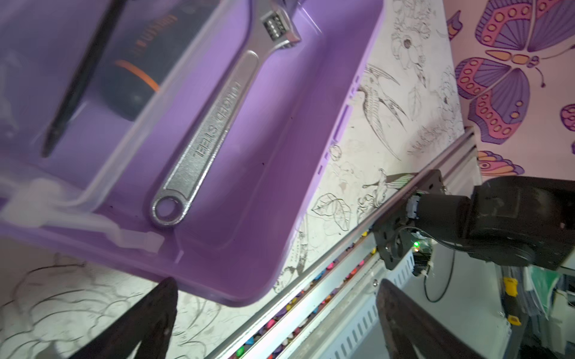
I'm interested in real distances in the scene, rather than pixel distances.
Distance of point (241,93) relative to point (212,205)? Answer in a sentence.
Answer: It comes to 3.8 inches.
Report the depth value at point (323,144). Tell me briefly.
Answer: Maybe 5.8 inches.
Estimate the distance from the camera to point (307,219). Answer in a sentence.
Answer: Point (307,219) sits about 9.0 inches away.
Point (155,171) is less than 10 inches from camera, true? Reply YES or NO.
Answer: YES.
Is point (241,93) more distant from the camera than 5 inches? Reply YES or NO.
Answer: YES.
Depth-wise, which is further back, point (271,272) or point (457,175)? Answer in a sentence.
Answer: It's point (457,175).
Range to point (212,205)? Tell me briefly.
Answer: 6.8 inches or so.
